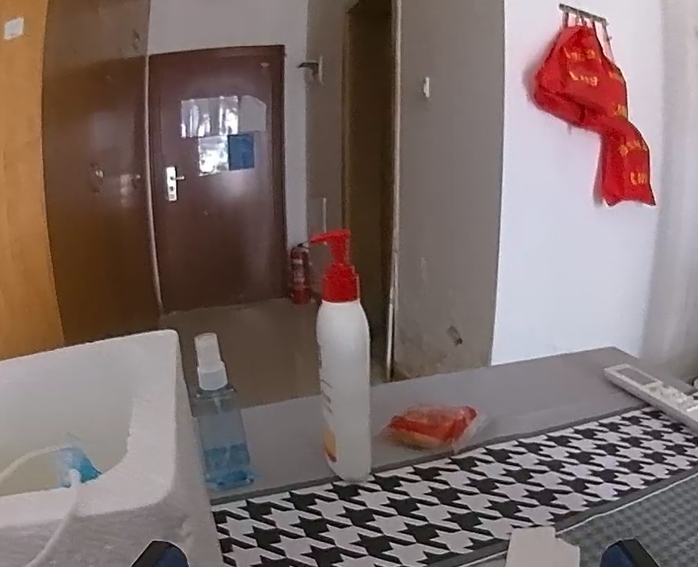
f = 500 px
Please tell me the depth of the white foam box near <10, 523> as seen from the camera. The camera is 0.4 feet from the white foam box near <10, 523>.
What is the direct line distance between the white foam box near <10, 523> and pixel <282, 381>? Straight line: 7.7 feet.
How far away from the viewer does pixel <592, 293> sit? It's about 5.2 feet away.
